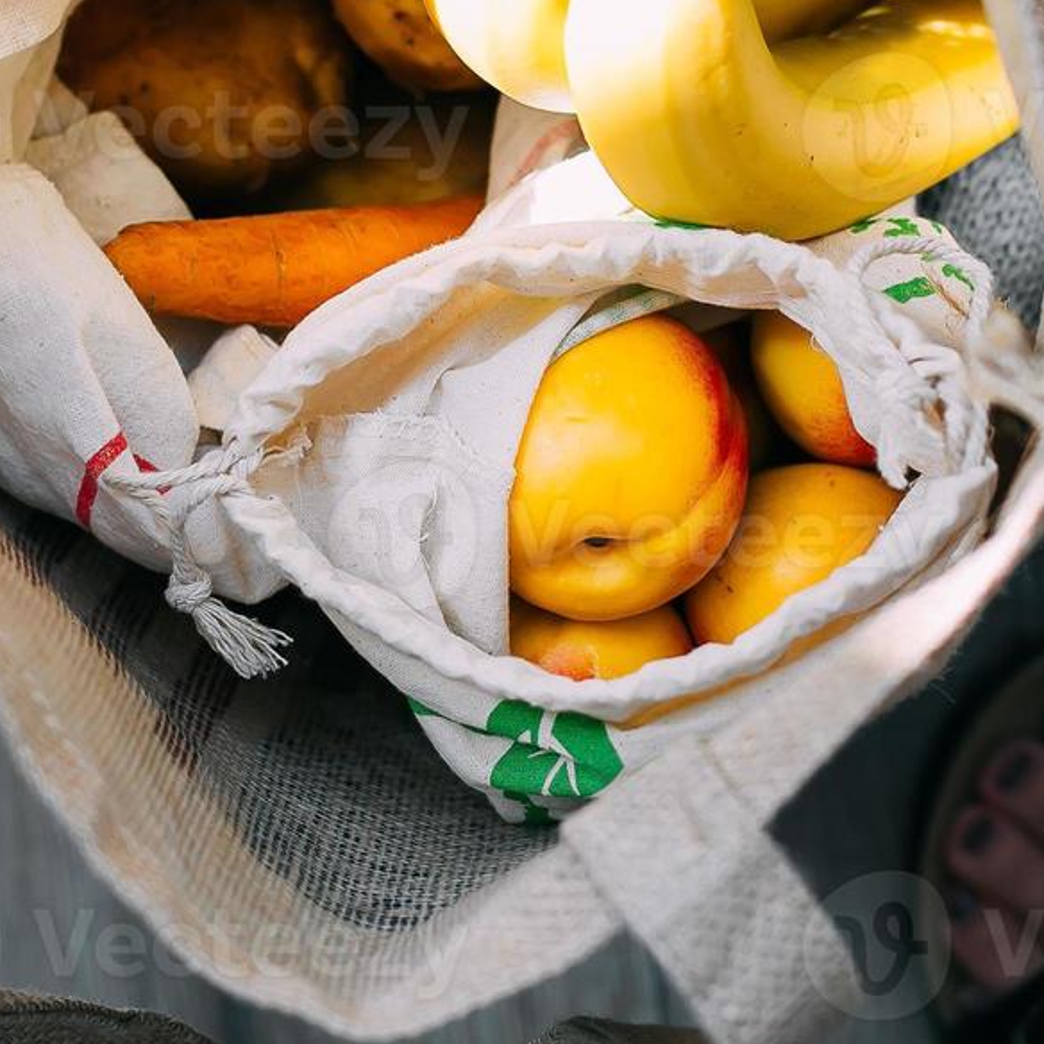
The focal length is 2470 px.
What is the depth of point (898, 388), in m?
0.527
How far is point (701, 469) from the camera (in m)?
0.546
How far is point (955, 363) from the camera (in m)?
0.524
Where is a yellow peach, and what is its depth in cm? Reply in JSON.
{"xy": [624, 472], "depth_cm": 54.1}
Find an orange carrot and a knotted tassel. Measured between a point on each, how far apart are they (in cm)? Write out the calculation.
Orange carrot: at (274, 258), depth: about 59.0 cm
Knotted tassel: at (190, 578), depth: about 56.0 cm
Offset in the image plane: about 7.3 cm
Depth offset = 59.0 - 56.0 = 3.0 cm
Distance = sqrt(offset in the image plane^2 + depth offset^2) = sqrt(7.3^2 + 3.0^2) = 7.9 cm
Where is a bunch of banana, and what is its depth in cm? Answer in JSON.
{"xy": [721, 15], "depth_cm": 50.8}
